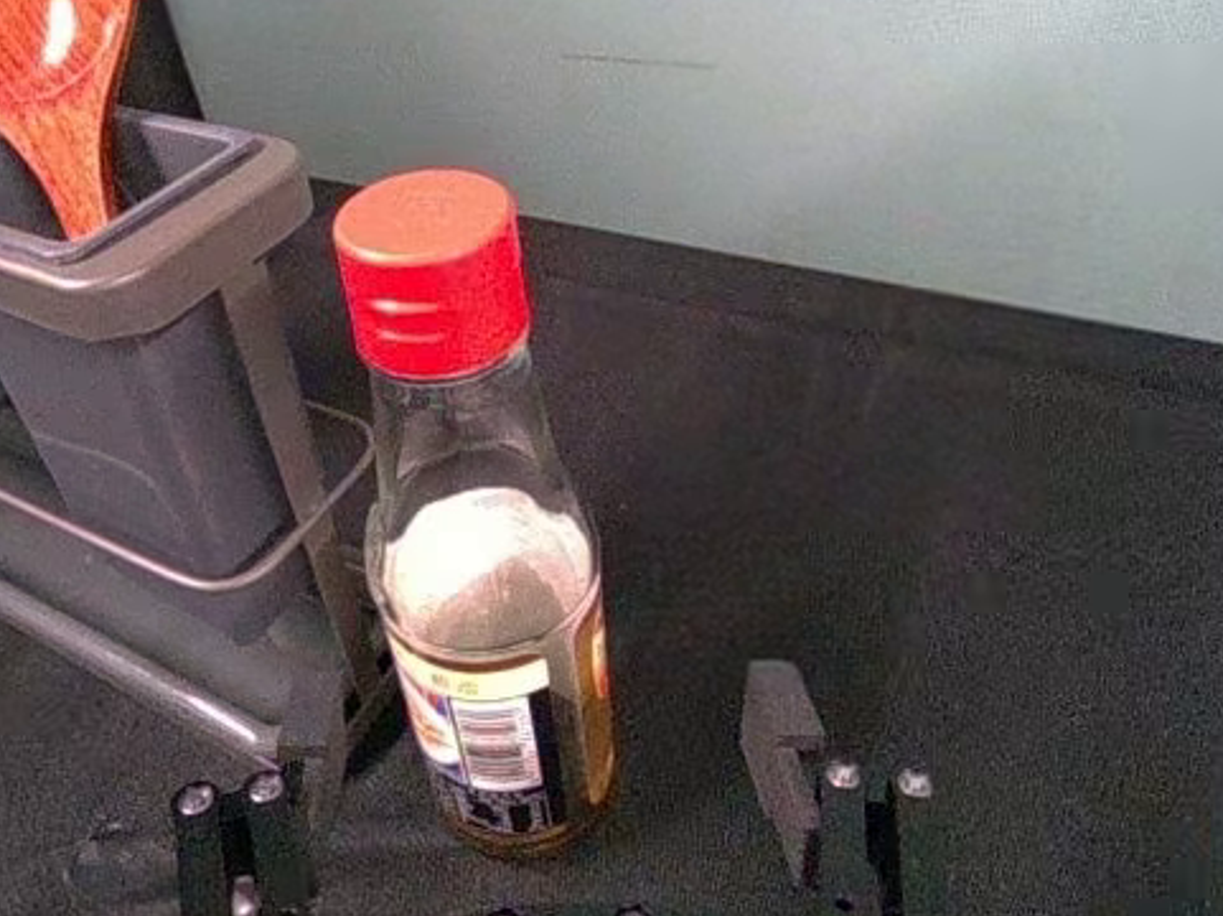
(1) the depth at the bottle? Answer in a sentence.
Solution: The bottle sits 188 mm from the camera.
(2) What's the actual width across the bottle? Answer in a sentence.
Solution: In reality, the bottle is 41 mm wide.
